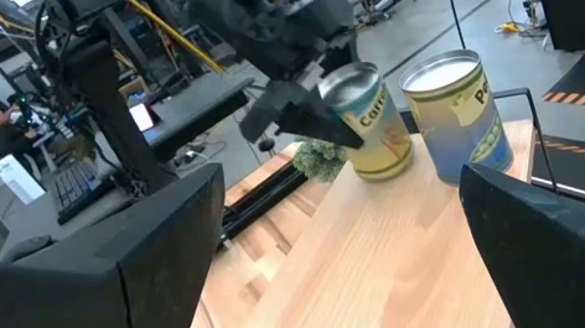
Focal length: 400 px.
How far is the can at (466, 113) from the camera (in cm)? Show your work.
Real size ≈ 5.9 cm
Endpoints: (420, 129), (493, 104)
Size in pixels = sqrt((493 - 420)^2 + (129 - 104)^2) = 77 px
Depth = focal length * real size / size in pixels = 400 * 5.9 / 77 = 30.6 cm
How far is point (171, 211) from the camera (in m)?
0.076
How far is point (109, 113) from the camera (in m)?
0.556
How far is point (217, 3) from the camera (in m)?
0.354
